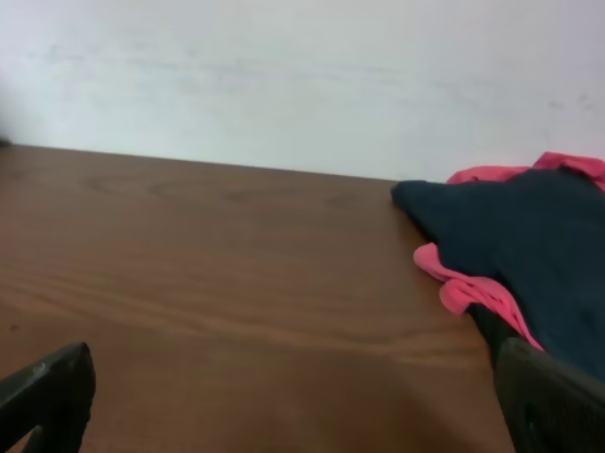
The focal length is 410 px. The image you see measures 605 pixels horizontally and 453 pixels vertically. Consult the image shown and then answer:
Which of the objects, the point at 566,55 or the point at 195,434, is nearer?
the point at 195,434

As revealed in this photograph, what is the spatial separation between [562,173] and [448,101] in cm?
18.1

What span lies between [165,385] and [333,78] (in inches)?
16.81

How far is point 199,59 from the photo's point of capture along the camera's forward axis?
1.798 feet

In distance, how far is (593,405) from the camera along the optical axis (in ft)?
0.220

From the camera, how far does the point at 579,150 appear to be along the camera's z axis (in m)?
0.569

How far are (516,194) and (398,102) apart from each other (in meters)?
0.190

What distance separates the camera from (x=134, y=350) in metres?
0.310

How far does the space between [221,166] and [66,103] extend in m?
0.252

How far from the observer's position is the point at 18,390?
7.0 centimetres

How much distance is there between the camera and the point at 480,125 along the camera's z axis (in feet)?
1.846

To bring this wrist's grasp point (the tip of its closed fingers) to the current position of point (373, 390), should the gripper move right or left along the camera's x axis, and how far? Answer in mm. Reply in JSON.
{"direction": "right", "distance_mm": 54}

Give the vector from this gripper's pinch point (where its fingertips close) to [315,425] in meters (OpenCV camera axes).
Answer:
(0.011, 0.096, 0.173)

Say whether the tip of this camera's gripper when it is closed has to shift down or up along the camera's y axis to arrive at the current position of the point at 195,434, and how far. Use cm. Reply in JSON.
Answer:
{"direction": "down", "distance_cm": 9.8}

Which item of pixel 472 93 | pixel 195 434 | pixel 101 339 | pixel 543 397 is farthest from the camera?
pixel 472 93

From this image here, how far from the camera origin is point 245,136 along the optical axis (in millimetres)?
600

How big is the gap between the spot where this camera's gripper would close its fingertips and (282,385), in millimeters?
214

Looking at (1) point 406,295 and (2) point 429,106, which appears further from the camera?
(2) point 429,106

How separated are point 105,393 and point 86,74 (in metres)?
0.483

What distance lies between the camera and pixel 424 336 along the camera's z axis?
345 mm

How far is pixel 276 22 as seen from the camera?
0.514m

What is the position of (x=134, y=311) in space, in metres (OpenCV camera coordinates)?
(-0.144, 0.073, 0.345)

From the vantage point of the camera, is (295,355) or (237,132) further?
(237,132)

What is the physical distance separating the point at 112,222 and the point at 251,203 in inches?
6.58

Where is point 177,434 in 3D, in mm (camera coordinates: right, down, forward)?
(-79, 132, 255)

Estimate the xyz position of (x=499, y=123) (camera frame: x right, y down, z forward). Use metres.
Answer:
(0.268, -0.140, 0.560)

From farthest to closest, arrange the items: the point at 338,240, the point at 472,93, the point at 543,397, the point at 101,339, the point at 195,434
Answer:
the point at 472,93 > the point at 338,240 > the point at 101,339 > the point at 195,434 > the point at 543,397
